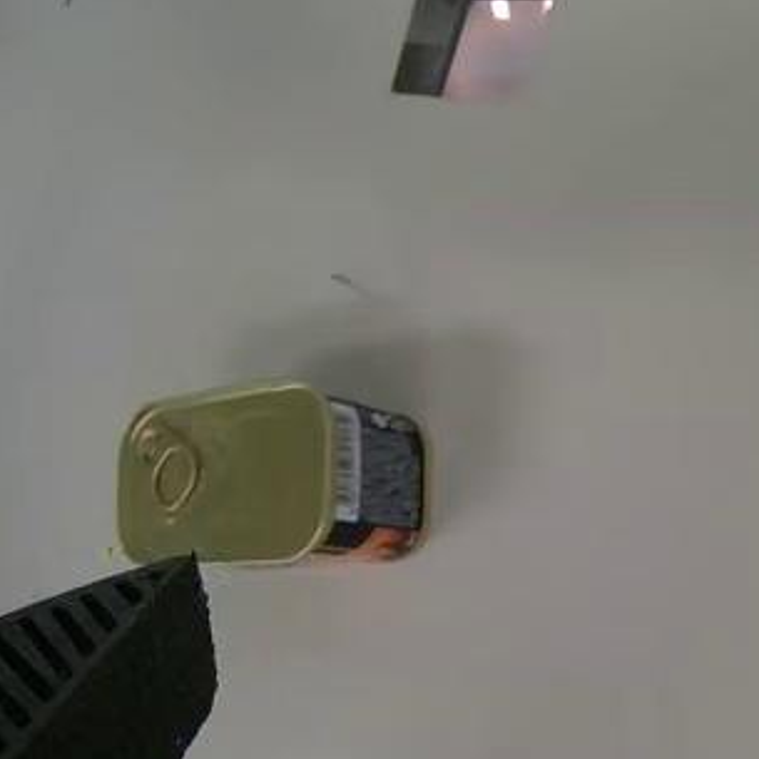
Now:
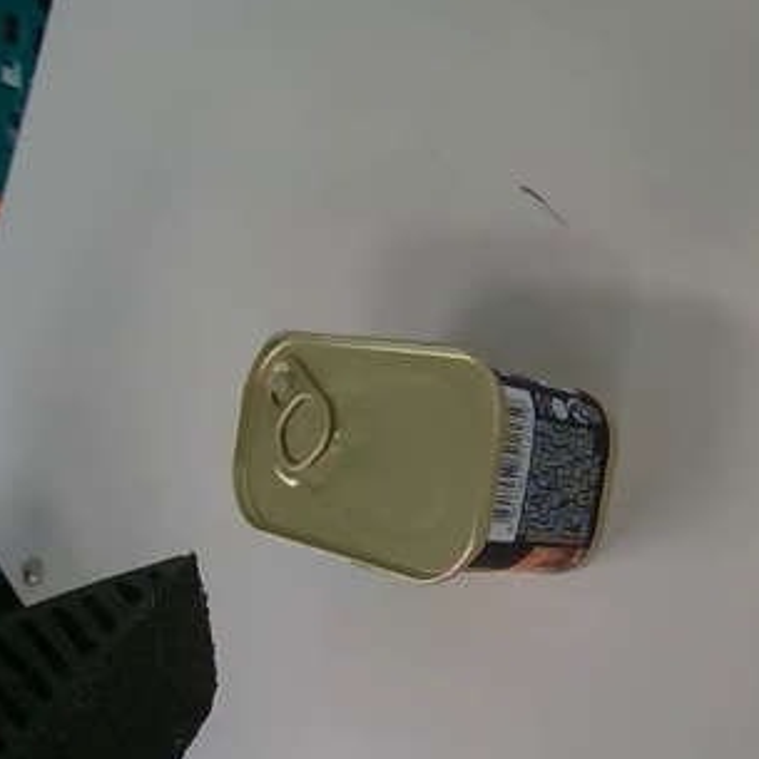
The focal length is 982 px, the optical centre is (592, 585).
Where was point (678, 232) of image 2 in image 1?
[452, 284]
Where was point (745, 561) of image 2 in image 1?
[540, 510]
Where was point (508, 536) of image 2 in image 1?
[352, 517]
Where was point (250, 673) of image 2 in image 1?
hidden
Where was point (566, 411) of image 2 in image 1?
[385, 422]
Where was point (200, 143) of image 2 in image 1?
[50, 294]
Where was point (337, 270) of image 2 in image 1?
[185, 370]
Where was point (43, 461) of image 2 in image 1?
out of view
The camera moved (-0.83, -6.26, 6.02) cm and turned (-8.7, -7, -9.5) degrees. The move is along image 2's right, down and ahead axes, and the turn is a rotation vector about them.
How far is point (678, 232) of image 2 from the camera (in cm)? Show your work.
In image 1: (452, 284)
Lens distortion: small
With the camera's turn undone = (452, 284) rotated by (8.7, 7, 9.5) degrees = (635, 104)
Parallax in y = 104 − 232 = -128 px
Pixels from centre = 104 − 585 = -481 px
Depth = (focal length × move down − pixels from centre × move ahead) / parallax = (982 × (-6.26) − (-481) × 6.02) / (-128) = (-6147.32 − (-2895.62)) / (-128) = -3251.7 / (-128) = 25.4 cm
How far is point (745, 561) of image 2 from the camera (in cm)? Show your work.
In image 1: (540, 510)
Lens distortion: small
With the camera's turn undone = (540, 510) rotated by (8.7, 7, 9.5) degrees = (686, 360)
Parallax in y = 360 − 561 = -201 px
Pixels from centre = 360 − 585 = -225 px
Depth = (focal length × move down − pixels from centre × move ahead) / parallax = (982 × (-6.26) − (-225) × 6.02) / (-201) = (-6147.32 − (-1354.5)) / (-201) = -4792.82 / (-201) = 23.8 cm
